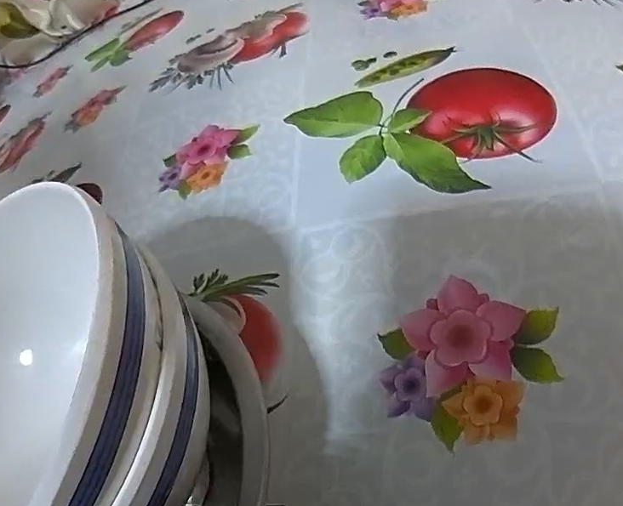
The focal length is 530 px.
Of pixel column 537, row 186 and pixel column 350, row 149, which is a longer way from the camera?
Pixel column 350, row 149.
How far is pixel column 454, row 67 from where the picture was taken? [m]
0.246 m.
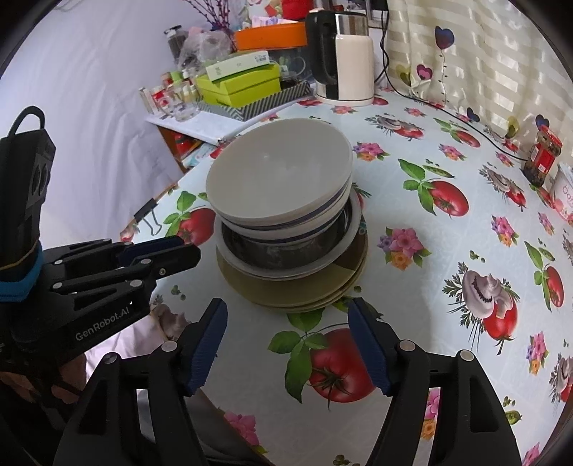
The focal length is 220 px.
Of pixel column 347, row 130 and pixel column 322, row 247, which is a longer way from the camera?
Pixel column 347, row 130.
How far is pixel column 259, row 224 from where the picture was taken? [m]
0.130 m.
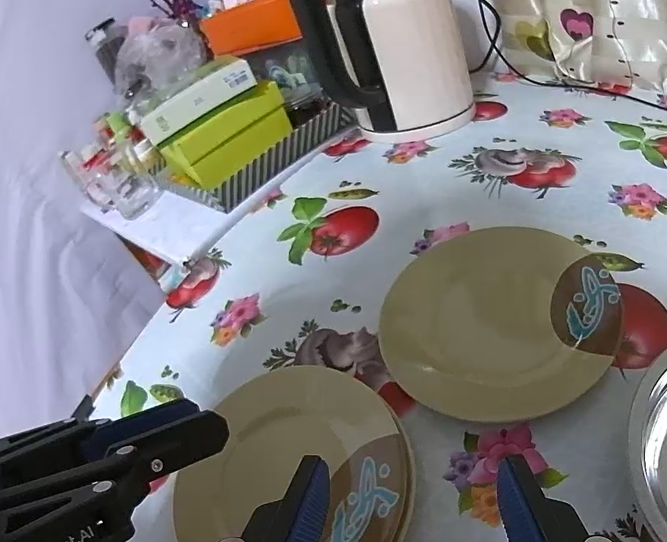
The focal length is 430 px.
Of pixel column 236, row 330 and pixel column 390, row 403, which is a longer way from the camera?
Pixel column 236, row 330.
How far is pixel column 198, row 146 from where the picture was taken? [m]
0.496 m.
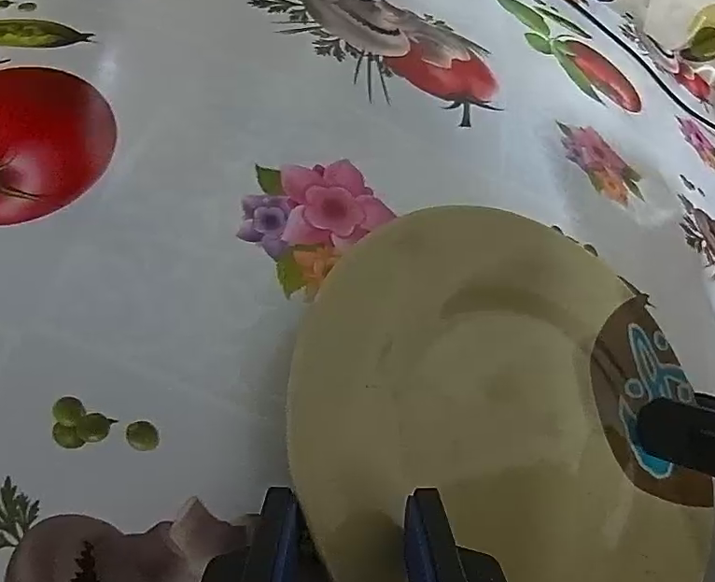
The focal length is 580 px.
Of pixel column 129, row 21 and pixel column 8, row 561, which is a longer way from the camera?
Pixel column 129, row 21.
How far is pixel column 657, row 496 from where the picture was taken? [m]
0.158 m.
